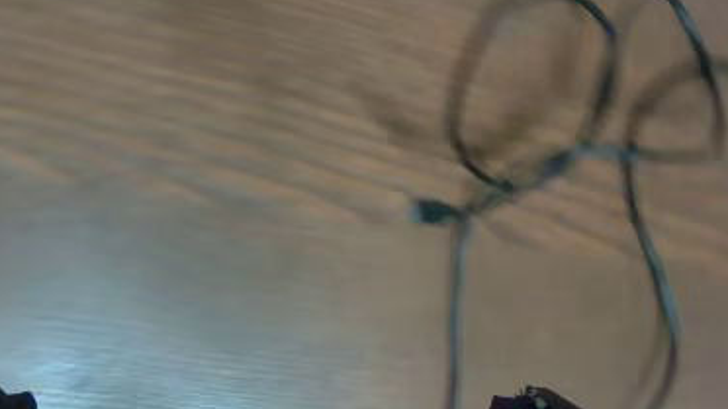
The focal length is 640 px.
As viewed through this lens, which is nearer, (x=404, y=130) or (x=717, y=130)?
(x=404, y=130)

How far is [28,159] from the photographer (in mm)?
315

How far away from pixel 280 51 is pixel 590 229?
0.224 metres

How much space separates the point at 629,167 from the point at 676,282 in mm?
84

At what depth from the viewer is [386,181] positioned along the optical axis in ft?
1.245

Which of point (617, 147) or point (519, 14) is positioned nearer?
point (519, 14)

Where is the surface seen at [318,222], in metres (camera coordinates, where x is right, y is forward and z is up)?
(-0.027, 0.368, -0.010)

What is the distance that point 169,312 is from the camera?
343 mm

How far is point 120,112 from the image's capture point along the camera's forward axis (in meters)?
0.329

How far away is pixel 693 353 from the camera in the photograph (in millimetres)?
455

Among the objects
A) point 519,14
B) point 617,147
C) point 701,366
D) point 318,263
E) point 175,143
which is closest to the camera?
point 175,143

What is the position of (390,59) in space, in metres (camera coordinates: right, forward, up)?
(0.014, 0.376, 0.084)

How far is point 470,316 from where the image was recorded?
0.402m

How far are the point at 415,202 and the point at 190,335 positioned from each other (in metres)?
0.152

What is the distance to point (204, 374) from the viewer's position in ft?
1.153

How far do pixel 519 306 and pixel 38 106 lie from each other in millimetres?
306

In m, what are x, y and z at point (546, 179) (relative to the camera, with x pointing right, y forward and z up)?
(0.111, 0.413, 0.016)

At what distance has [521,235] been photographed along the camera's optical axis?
41.0 centimetres

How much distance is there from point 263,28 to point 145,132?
0.287 feet

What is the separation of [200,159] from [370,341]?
146 mm

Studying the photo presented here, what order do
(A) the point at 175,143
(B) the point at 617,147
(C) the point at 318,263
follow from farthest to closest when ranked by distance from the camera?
1. (B) the point at 617,147
2. (C) the point at 318,263
3. (A) the point at 175,143

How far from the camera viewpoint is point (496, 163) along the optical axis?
401mm

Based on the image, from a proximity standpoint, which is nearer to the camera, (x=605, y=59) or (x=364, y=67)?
(x=364, y=67)
